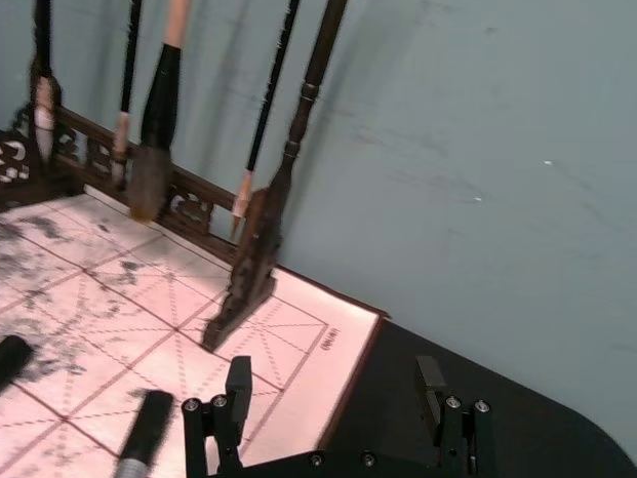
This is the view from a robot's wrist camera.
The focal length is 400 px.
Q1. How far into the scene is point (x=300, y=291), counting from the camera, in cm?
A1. 40.6 centimetres

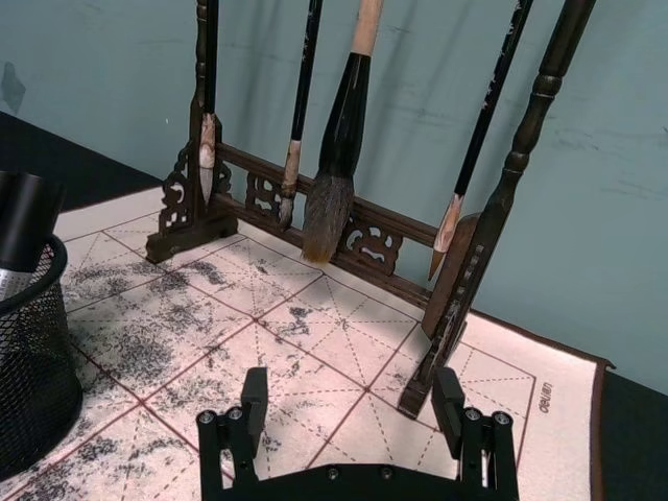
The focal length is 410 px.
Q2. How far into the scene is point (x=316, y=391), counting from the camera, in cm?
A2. 26.7 centimetres

